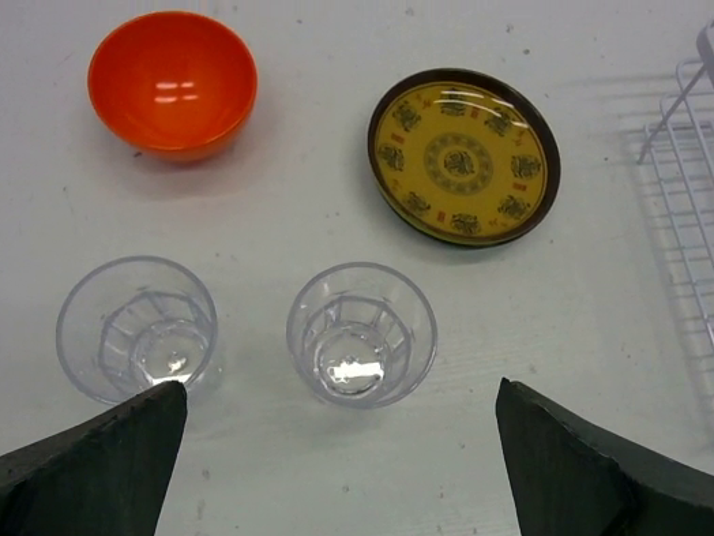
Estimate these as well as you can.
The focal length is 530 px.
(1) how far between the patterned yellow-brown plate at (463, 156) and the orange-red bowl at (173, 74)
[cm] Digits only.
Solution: 22.6
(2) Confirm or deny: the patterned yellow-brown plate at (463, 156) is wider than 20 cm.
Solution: no
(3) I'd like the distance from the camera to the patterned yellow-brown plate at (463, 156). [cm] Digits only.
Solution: 41.3
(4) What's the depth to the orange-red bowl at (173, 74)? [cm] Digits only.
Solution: 38.8
